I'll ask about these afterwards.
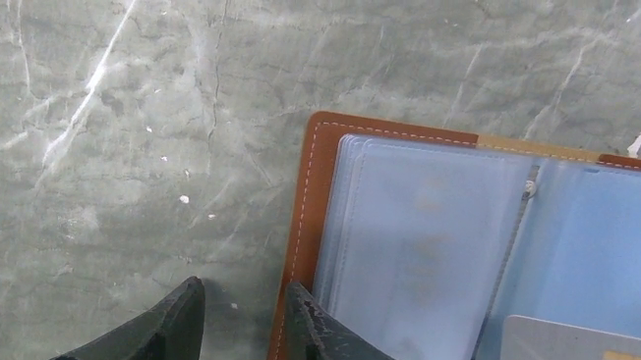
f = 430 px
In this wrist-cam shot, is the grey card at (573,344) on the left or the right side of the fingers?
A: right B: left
A: right
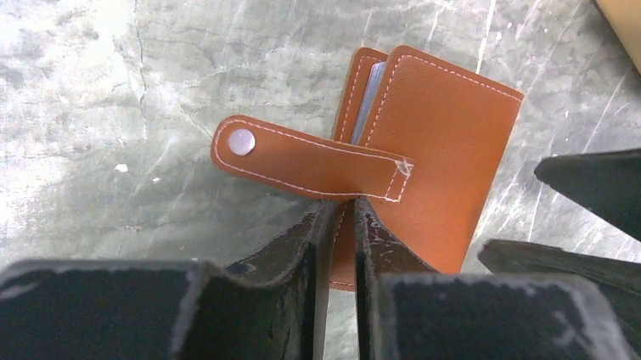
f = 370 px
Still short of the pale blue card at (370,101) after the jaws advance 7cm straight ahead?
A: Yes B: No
B: No
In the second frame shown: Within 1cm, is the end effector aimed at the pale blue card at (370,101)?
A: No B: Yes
A: No
